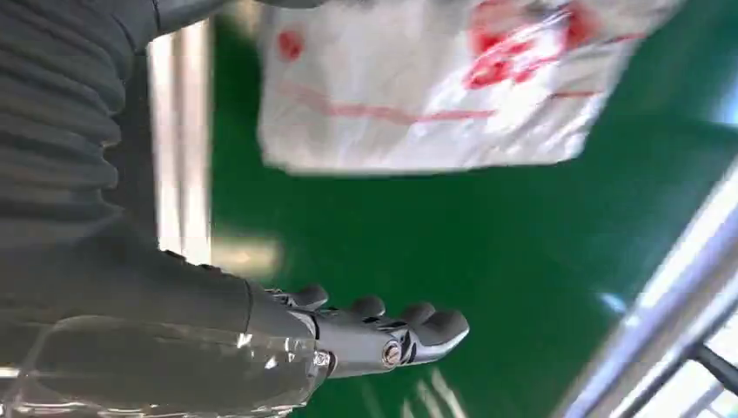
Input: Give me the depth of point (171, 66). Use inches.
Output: 11.8 inches
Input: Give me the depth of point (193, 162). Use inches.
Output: 13.7 inches
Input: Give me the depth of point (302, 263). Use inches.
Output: 17.7 inches
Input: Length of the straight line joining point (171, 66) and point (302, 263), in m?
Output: 0.246 meters
